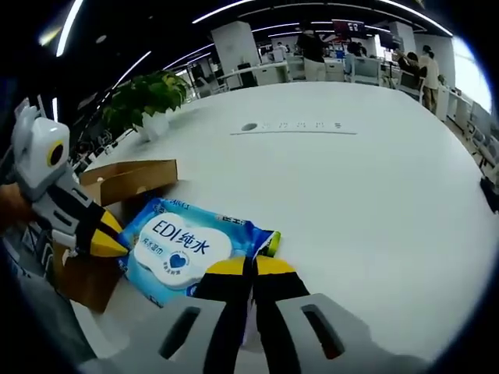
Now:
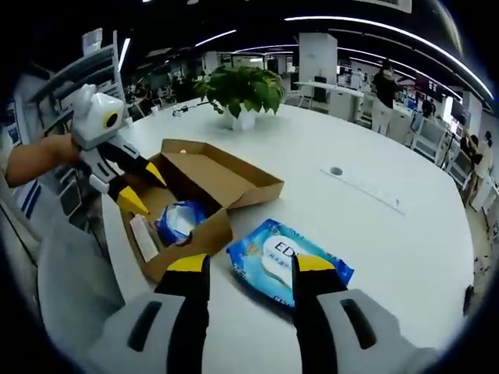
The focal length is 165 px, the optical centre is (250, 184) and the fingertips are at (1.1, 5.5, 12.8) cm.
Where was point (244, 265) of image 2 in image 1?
[128, 260]
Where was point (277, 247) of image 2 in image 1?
[155, 228]
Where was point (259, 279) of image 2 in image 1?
[136, 274]
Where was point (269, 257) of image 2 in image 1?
[142, 243]
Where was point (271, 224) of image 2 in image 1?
[156, 204]
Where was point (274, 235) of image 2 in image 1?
[158, 215]
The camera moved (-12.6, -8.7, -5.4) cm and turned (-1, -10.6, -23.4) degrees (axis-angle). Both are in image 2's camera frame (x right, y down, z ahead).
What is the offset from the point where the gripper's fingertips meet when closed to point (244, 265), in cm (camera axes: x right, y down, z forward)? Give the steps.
Match in image 1: (128, 260)
Lens distortion: too large to triangulate
Depth ~ 21.1 cm
Right of the camera ~ -0.9 cm
Down from the camera ~ 11.4 cm
Offset = (right, down, depth) - fingertips = (-0.9, 11.4, 21.1) - (1.1, 5.5, 12.8) = (-2.0, 5.9, 8.3) cm
Between the fingers? no
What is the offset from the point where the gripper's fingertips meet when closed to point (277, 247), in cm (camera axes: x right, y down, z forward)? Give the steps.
Match in image 1: (155, 228)
Lens distortion: too large to triangulate
Depth ~ 22.9 cm
Right of the camera ~ 4.0 cm
Down from the camera ~ 9.4 cm
Offset = (right, down, depth) - fingertips = (4.0, 9.4, 22.9) - (1.1, 5.5, 12.8) = (2.9, 3.9, 10.1) cm
Between the fingers? no
